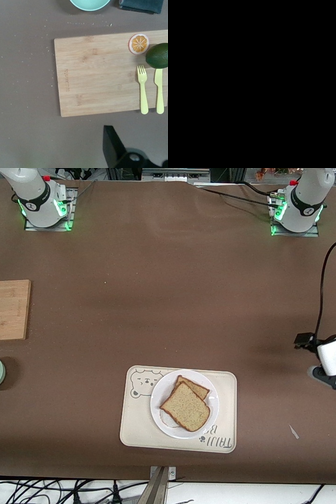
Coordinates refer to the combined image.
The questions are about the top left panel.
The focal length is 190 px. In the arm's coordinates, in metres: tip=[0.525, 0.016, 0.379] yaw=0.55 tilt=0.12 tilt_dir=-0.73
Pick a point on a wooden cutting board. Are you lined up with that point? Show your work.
Wooden cutting board: pixel (99, 74)
Where the gripper would land: (51, 51)
Error right in the image ≈ 0.136 m
Error up in the image ≈ -0.068 m
Image right, in the arm's axes = (cos(yaw), sin(yaw)) = (cos(0.55), sin(0.55)) = (0.853, 0.523)
Image up, in the arm's axes = (-sin(yaw), cos(yaw)) = (-0.523, 0.853)
Move = error right * image right + error up * image up = 0.136 * (0.853, 0.523) + (-0.068) * (-0.523, 0.853) = (0.152, 0.013) m
New position = tip + move = (0.525, 0.016) + (0.152, 0.013) = (0.677, 0.029) m
Length of the move = sqrt(0.152^2 + 0.013^2) = 0.153 m
Lined up (within 0.02 m)? 0.153 >= 0.02, so no
